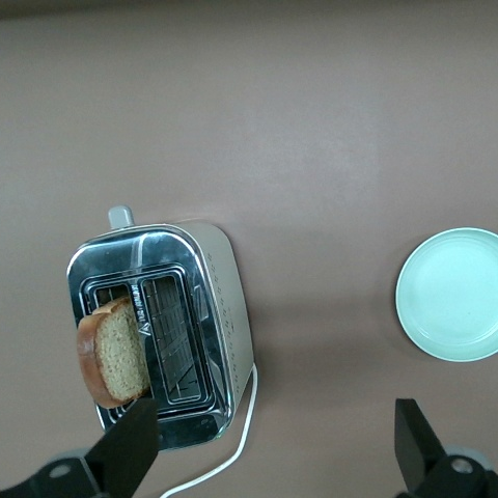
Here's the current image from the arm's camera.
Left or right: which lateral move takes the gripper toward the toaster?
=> Left
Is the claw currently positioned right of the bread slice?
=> Yes
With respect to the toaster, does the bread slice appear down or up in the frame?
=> Down
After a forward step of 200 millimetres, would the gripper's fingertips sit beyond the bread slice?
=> No
